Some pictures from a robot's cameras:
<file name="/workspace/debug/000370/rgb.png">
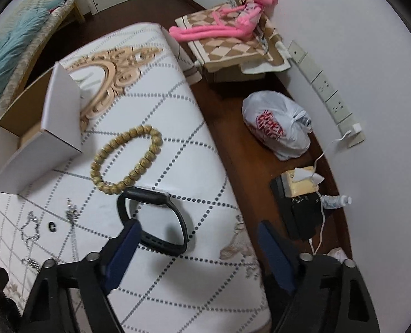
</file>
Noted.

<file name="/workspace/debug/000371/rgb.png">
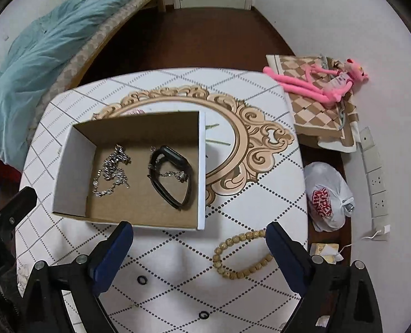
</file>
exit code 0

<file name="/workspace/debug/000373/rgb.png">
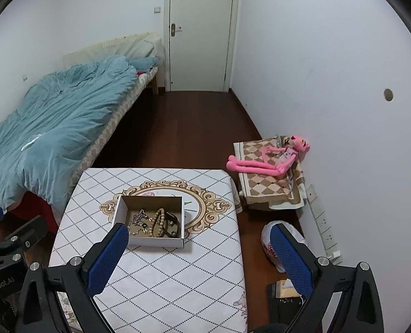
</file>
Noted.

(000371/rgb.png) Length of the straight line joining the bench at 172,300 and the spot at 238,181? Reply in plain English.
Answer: Estimated: 181mm.
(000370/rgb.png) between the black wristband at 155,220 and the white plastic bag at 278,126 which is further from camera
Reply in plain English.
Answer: The farther one is the white plastic bag.
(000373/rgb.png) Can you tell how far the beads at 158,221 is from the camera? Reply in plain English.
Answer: It's 445mm away.
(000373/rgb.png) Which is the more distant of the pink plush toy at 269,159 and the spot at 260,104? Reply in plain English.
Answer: the spot at 260,104
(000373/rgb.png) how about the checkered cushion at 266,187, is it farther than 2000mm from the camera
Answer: no
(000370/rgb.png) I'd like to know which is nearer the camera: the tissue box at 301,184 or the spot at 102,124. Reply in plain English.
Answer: The spot at 102,124 sits closer.
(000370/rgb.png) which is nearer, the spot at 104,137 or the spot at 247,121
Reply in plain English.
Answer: I'd say the spot at 104,137.
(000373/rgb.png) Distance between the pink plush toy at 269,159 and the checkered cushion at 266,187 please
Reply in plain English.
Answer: My estimate is 221mm.
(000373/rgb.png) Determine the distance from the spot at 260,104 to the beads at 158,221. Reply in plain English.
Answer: Just about 1351mm.
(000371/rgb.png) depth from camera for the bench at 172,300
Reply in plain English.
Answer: 164mm.
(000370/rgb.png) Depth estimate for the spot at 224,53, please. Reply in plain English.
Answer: About 515mm.
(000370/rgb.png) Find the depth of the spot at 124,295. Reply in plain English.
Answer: It's 129mm away.
